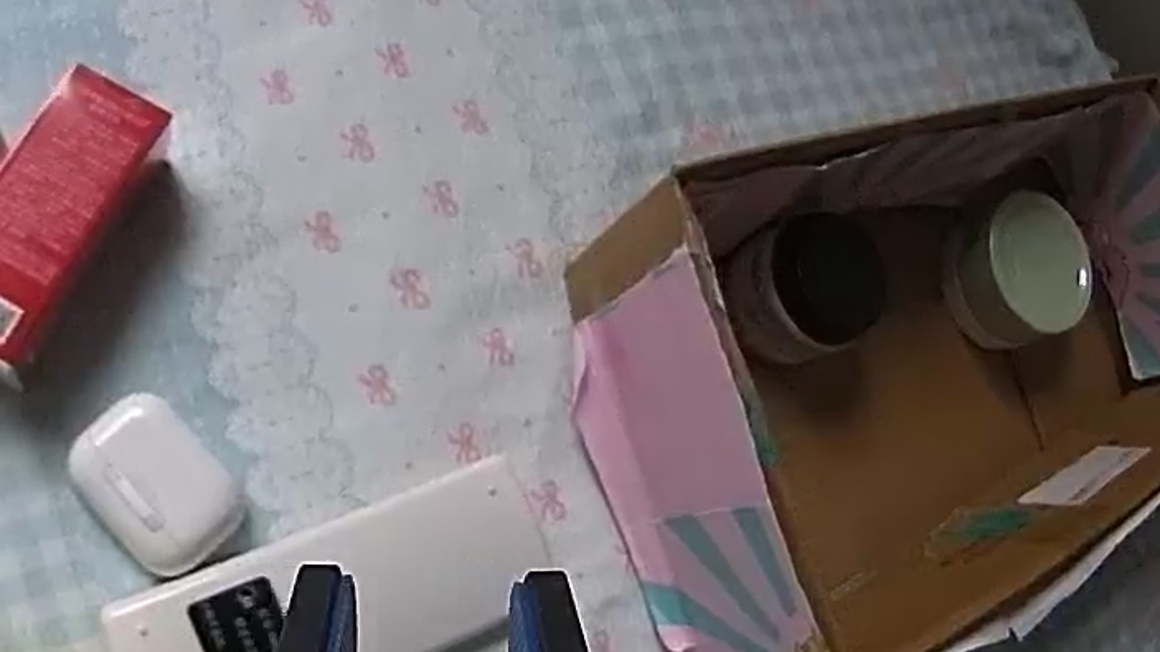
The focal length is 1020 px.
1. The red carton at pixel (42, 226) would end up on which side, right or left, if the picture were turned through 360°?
left
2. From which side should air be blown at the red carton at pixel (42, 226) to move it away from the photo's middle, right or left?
right
